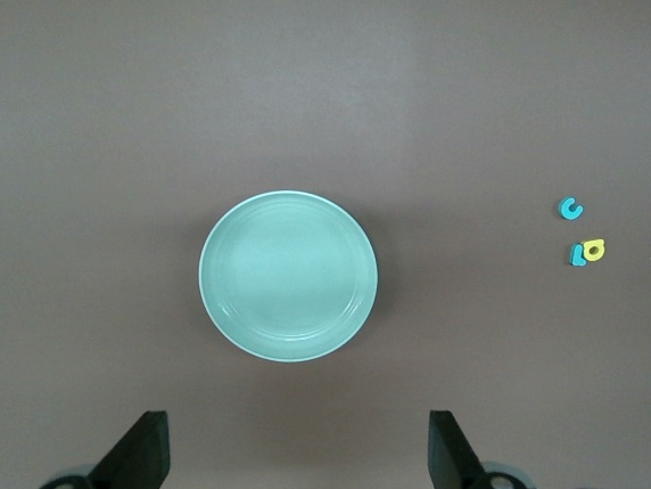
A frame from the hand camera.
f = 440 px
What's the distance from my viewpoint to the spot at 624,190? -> approx. 50.2 centimetres
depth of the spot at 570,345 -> approx. 54.1 centimetres
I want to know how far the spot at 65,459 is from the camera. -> approx. 55.9 centimetres
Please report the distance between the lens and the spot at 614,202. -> approx. 50.5 centimetres
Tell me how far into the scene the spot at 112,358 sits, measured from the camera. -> approx. 53.1 centimetres
